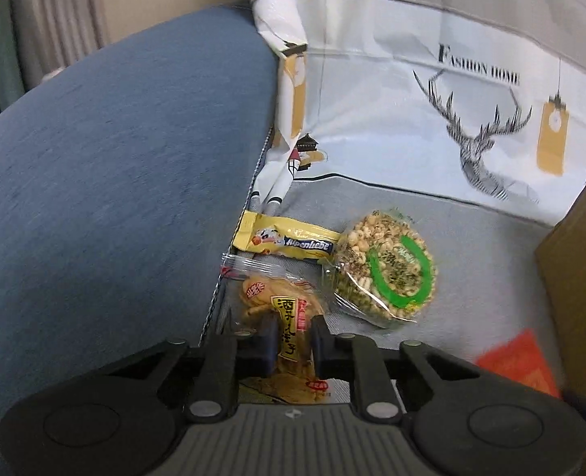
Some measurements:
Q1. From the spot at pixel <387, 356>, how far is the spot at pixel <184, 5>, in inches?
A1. Around 28.4 in

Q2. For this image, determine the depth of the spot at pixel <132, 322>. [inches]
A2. Around 3.8 in

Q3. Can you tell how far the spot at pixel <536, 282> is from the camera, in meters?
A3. Around 0.230 m

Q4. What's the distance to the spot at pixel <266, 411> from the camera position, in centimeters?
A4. Around 5.8 cm

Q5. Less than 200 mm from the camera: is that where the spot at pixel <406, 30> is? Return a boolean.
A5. False

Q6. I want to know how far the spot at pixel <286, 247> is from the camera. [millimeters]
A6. Around 230 mm

